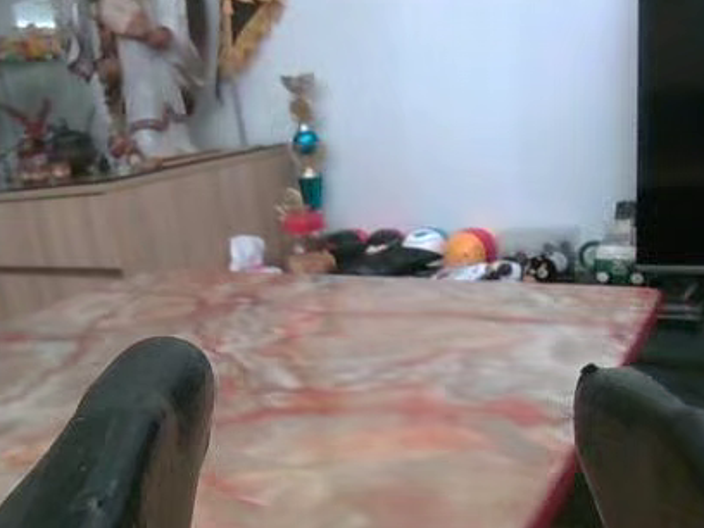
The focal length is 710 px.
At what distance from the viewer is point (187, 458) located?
8.4 centimetres

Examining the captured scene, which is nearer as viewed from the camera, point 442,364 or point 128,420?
point 128,420

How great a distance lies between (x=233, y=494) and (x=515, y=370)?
29.0 centimetres

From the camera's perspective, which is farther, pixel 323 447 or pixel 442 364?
pixel 442 364

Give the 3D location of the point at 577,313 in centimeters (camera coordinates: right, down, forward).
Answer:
(25.0, 5.6, 77.6)

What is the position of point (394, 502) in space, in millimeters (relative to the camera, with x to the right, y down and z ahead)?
(27, 155, 440)

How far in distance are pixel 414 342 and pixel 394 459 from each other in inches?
9.81

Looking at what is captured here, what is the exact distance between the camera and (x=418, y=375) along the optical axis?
2.107 feet

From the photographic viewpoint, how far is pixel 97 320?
100.5 centimetres

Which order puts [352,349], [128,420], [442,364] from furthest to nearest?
1. [352,349]
2. [442,364]
3. [128,420]

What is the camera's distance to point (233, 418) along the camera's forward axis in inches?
23.56

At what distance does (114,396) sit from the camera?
0.260 ft

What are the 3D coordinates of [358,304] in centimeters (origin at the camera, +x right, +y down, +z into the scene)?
(0.7, 5.5, 90.4)

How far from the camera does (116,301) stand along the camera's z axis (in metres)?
1.106

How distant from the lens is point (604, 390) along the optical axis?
97 millimetres

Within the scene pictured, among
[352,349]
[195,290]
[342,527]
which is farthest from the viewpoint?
[195,290]

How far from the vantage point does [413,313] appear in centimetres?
84.2

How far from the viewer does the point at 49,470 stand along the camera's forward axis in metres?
0.066

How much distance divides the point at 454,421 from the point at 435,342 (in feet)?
0.617

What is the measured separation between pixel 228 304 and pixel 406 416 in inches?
18.92
